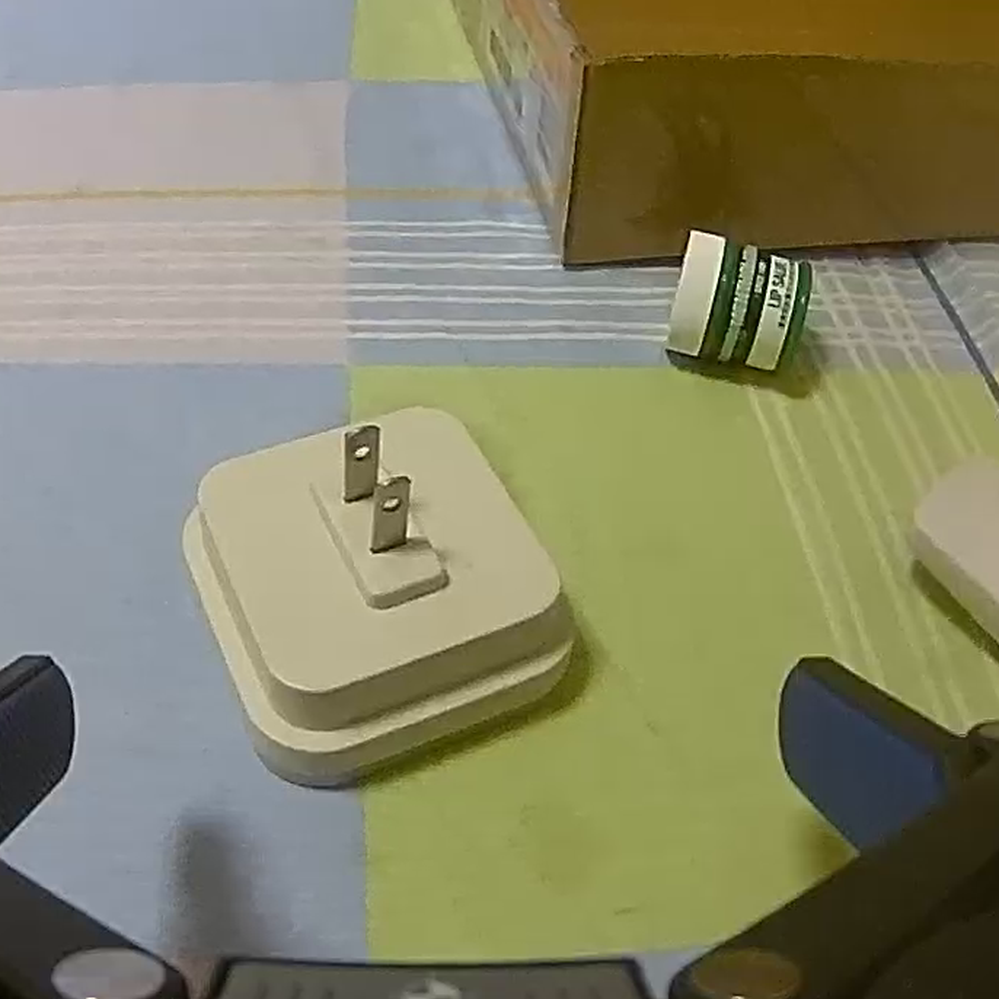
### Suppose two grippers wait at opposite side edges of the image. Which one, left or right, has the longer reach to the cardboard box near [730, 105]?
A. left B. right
A

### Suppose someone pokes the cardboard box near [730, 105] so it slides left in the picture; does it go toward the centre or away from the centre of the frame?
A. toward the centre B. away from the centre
A

